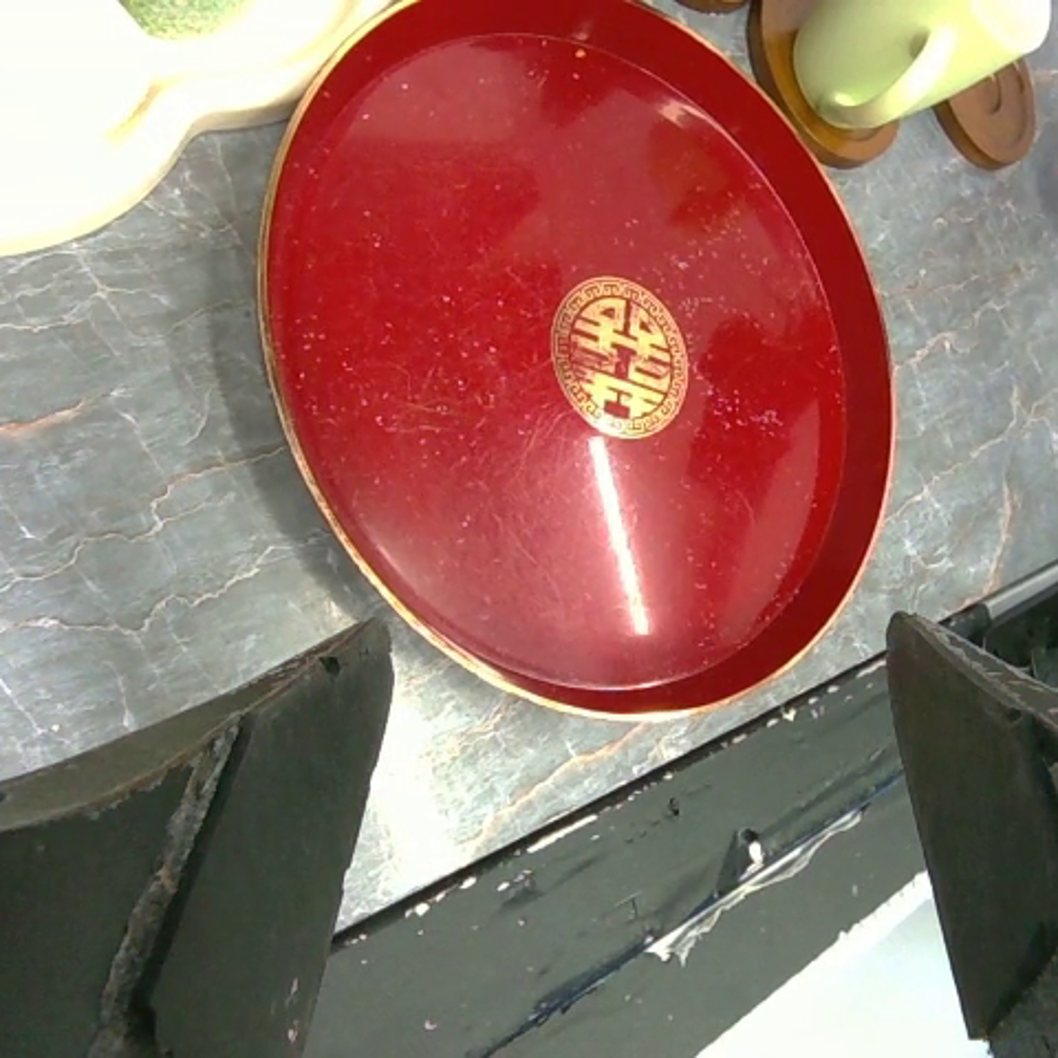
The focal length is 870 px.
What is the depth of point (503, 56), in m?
0.349
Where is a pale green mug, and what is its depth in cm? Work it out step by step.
Location: (878, 60)
Endpoints: (794, 65), (1008, 65)
Apparent size = 1008 - 794 = 214 px
Real size ≈ 10.6 cm
Depth = focal length × real size / apparent size = 870 × 10.6 / 214 = 43.1 cm
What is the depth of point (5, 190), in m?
0.242
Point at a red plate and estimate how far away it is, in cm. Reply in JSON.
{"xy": [578, 362], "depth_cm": 35.8}
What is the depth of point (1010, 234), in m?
0.573
